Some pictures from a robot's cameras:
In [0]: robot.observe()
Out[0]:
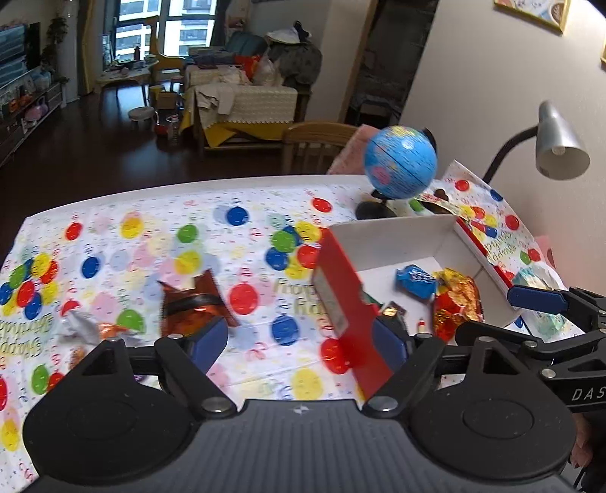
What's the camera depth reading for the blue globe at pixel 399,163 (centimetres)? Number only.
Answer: 43.6
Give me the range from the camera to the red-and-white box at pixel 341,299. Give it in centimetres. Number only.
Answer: 35.3
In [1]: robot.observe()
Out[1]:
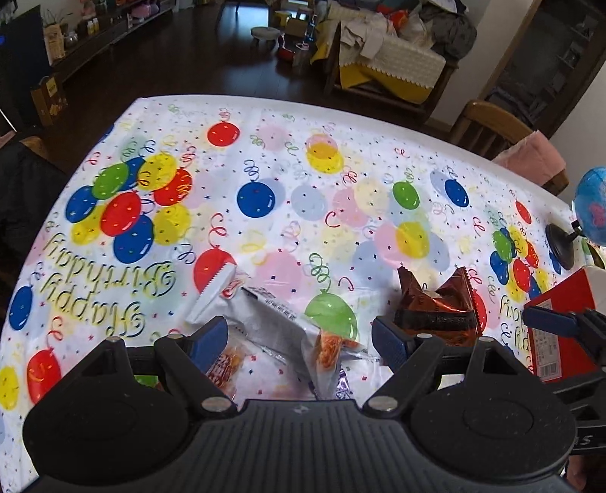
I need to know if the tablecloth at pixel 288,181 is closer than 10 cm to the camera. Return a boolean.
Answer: false
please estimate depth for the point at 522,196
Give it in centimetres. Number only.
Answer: 41.5
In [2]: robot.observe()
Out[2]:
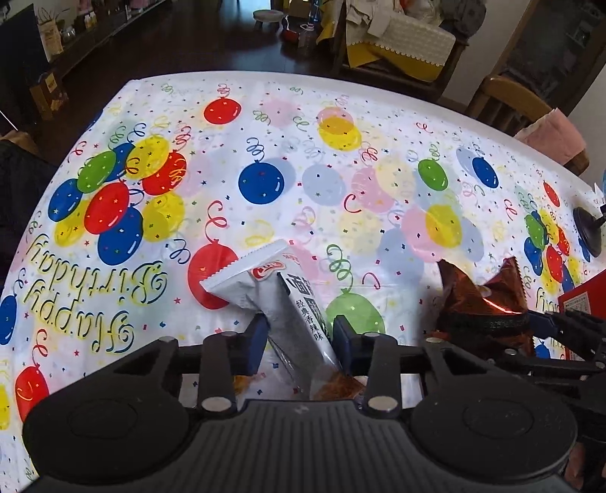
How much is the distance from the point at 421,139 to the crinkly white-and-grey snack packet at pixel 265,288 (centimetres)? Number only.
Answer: 27.0
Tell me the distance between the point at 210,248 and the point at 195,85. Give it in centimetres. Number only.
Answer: 23.2
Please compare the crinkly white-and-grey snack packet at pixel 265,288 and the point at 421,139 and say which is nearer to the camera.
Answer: crinkly white-and-grey snack packet at pixel 265,288
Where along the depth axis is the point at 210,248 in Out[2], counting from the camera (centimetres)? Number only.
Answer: 20.1
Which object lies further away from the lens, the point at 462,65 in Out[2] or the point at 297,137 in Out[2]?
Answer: point at 462,65 in Out[2]
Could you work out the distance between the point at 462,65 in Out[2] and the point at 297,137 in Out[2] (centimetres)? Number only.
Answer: 198.2
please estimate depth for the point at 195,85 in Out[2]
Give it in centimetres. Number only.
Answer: 29.0
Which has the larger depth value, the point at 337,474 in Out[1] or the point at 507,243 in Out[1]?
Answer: point at 507,243 in Out[1]
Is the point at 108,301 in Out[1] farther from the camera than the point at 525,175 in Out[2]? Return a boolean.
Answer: false
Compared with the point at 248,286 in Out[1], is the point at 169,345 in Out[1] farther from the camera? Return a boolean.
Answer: false
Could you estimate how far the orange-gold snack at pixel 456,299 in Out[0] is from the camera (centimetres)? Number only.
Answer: 37.4
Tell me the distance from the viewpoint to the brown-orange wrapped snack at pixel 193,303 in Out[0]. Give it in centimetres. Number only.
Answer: 31.6
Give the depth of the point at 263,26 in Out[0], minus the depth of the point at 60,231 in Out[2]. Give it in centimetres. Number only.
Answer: 243.3
